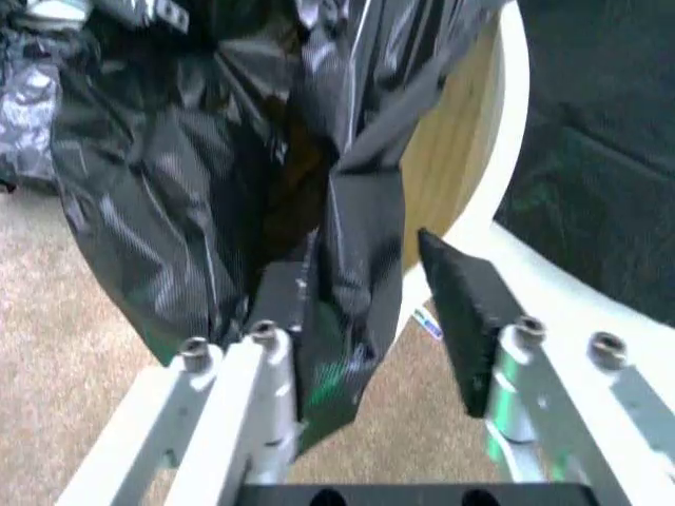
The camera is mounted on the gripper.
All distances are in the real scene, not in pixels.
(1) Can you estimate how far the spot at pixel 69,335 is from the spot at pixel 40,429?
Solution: 10.4 centimetres
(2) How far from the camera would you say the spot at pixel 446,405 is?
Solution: 53.0 centimetres
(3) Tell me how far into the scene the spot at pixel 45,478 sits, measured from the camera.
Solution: 40.0 centimetres
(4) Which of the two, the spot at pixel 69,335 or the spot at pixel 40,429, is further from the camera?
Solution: The spot at pixel 69,335
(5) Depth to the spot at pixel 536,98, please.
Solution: 35.1 centimetres
